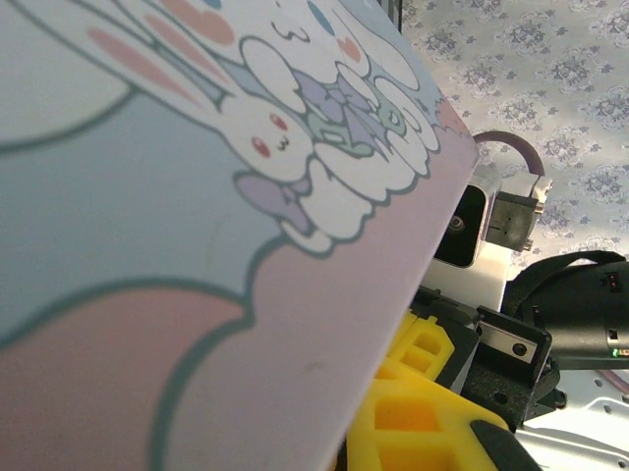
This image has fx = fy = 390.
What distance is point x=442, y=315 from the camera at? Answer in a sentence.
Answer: Point x=442, y=315 lies at roughly 169 millimetres from the camera.
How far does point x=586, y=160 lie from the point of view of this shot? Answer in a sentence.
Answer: Along the camera's viewing axis, point x=586, y=160 is 606 millimetres out.
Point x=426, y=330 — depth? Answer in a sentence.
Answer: Point x=426, y=330 appears at a camera distance of 161 millimetres.
